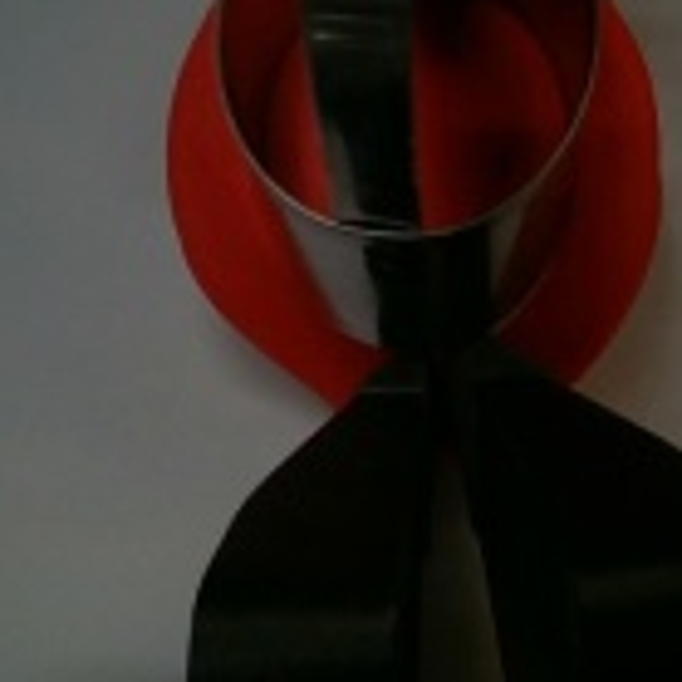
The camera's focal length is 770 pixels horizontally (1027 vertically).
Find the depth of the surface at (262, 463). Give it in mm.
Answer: 166 millimeters
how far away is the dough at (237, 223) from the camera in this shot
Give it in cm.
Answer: 14.2 centimeters
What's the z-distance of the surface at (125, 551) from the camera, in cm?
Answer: 16.2 centimeters
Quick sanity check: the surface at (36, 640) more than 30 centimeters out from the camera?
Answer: no
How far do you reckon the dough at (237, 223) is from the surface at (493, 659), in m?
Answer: 0.078 meters
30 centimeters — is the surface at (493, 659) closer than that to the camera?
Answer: yes
